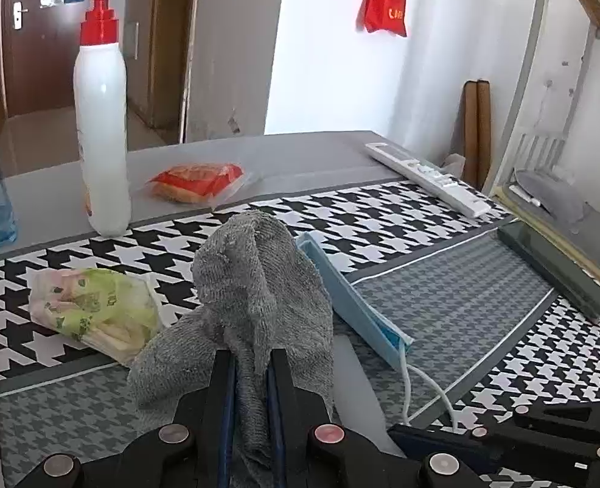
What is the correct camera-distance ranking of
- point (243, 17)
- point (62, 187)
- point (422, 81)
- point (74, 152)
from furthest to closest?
point (74, 152), point (422, 81), point (243, 17), point (62, 187)

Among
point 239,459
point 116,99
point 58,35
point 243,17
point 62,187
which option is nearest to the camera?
point 239,459

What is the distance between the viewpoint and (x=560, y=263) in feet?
1.18

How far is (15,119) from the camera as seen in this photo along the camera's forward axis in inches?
99.87

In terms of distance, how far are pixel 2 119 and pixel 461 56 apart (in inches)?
138.21

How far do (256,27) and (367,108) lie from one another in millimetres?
620

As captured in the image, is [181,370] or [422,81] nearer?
[181,370]

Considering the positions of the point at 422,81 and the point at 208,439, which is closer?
the point at 208,439

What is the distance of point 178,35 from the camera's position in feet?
7.39

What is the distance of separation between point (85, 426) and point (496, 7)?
2611 millimetres

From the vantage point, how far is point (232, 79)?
58.96 inches

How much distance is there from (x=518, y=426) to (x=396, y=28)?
5.233ft

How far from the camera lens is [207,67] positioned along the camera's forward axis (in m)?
1.65

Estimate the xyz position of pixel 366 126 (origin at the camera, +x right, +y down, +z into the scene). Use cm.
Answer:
(31.8, -54.8, 168.2)

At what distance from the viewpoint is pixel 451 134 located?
84.77 inches

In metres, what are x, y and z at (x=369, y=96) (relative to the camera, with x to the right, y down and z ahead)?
(0.330, -0.665, 1.594)

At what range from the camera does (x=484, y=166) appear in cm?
218.2

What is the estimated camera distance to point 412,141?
6.406 feet

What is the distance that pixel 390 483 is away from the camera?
0.07 metres

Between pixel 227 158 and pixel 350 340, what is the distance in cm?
28.6

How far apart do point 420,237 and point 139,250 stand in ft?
0.84

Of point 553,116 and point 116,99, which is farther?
point 553,116

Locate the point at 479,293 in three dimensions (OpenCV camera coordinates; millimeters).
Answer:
(158, 40, 298)
